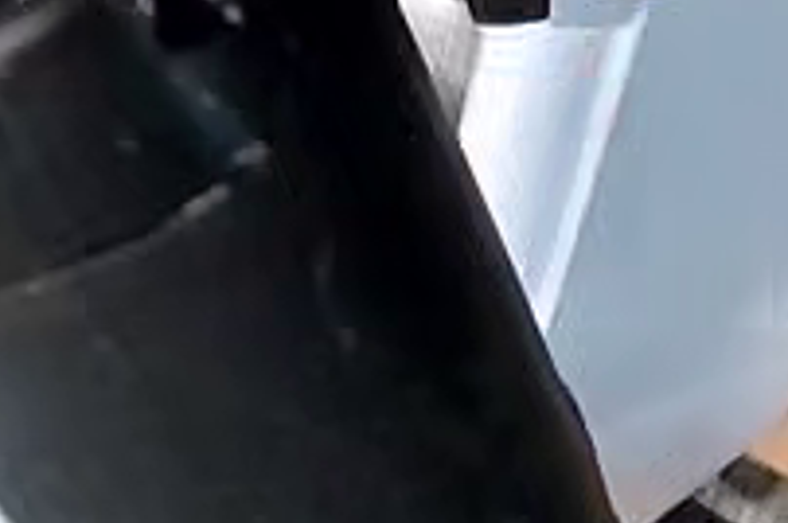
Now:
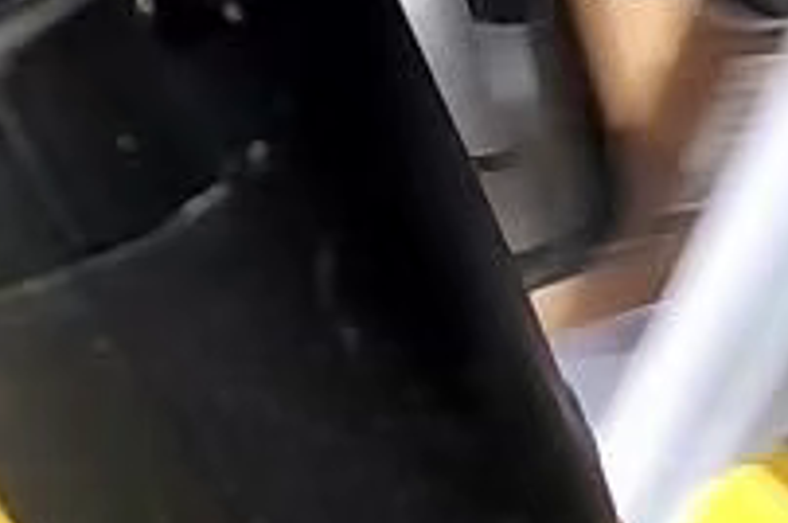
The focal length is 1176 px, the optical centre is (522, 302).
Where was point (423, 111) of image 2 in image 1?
on the gripper
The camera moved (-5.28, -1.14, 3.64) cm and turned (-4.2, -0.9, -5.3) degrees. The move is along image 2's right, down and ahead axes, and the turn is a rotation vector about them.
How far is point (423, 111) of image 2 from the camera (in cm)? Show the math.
Same point in image 1: it moves with the camera, so can't triangulate
Depth by eye: about 7.8 cm
